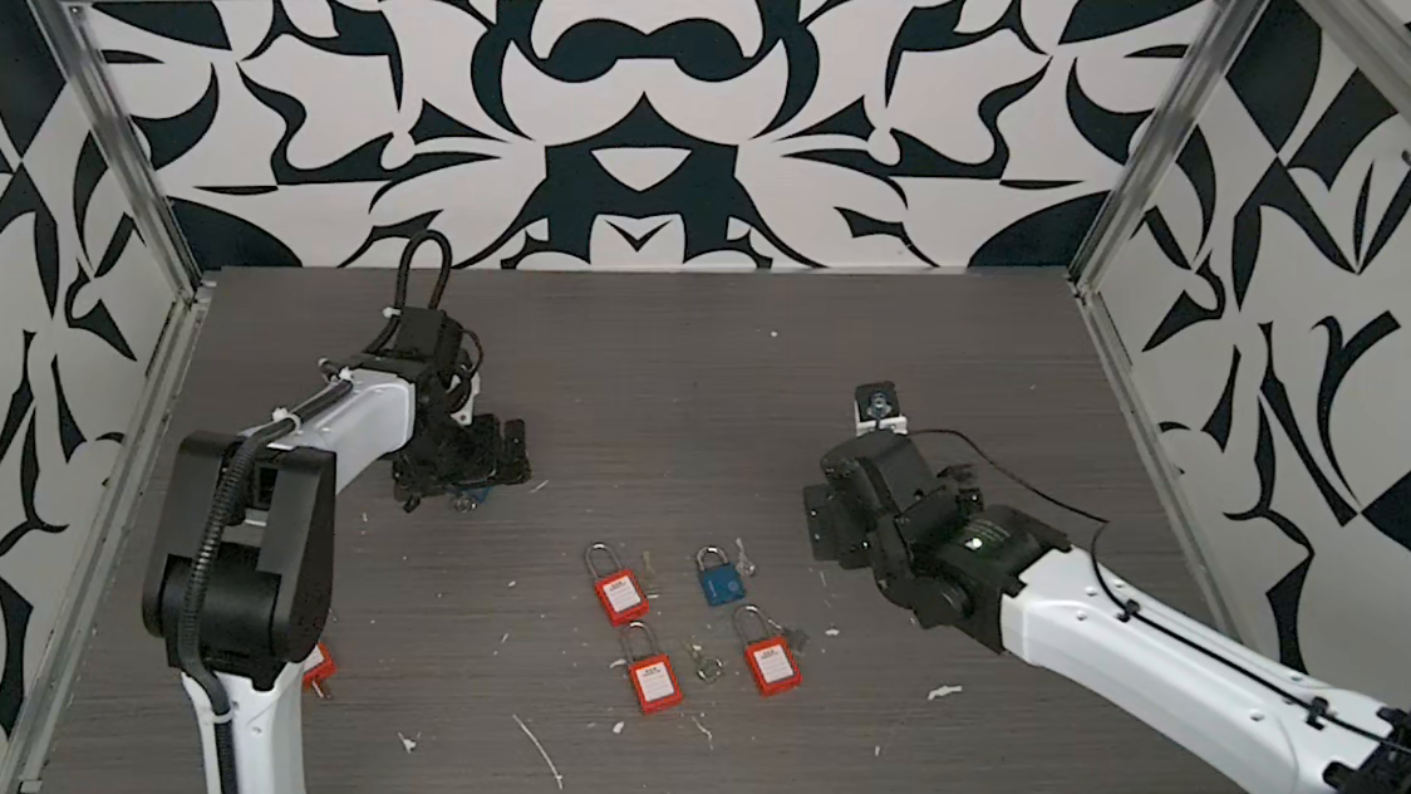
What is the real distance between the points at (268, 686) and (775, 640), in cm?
52.0
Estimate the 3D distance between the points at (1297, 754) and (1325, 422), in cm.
57.7
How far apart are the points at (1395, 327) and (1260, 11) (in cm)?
37.3
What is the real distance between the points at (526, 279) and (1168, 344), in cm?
79.2
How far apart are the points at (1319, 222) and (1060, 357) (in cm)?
36.7
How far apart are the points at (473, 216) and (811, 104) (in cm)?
43.8
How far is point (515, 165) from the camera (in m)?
1.16
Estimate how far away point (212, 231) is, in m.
1.23
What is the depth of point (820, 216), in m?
1.23
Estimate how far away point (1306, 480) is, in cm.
90.6
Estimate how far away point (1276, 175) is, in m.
0.95
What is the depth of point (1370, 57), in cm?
80.5
